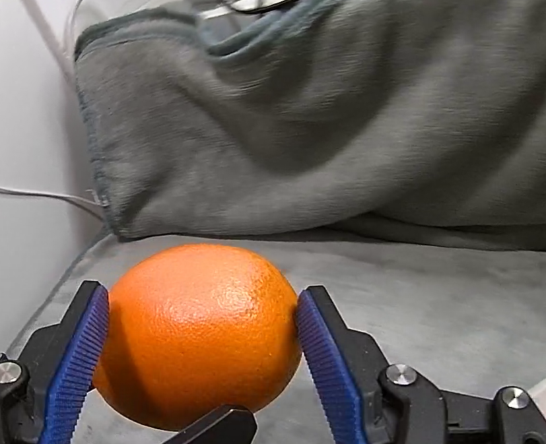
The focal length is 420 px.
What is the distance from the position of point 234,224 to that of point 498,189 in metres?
0.220

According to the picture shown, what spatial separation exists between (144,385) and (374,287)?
214 millimetres

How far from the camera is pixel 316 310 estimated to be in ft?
0.360

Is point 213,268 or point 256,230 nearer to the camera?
point 213,268

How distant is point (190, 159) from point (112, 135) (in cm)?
8.1

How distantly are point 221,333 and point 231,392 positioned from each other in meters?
0.019

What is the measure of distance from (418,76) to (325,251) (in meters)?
0.158

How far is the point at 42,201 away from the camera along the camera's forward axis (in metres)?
0.386

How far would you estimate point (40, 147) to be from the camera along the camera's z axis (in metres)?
0.375

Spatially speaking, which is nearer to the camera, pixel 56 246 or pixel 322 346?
pixel 322 346

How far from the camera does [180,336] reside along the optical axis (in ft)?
0.379

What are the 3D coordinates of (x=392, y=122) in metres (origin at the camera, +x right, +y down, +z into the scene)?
(0.079, -0.062, 0.256)

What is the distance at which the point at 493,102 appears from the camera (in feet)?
0.674

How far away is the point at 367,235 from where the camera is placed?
13.24 inches

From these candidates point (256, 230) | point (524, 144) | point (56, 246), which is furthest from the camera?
point (56, 246)

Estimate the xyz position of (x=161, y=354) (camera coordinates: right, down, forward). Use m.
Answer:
(-0.032, 0.039, 0.115)

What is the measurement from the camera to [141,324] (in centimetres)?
11.8

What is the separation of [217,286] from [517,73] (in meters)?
0.193

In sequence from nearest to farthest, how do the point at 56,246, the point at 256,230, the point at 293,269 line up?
the point at 293,269 < the point at 256,230 < the point at 56,246

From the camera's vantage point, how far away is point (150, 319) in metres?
0.118

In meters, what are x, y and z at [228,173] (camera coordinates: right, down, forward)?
(-0.038, -0.042, 0.353)

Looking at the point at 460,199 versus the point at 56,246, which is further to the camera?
the point at 56,246

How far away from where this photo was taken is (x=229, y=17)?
249 mm
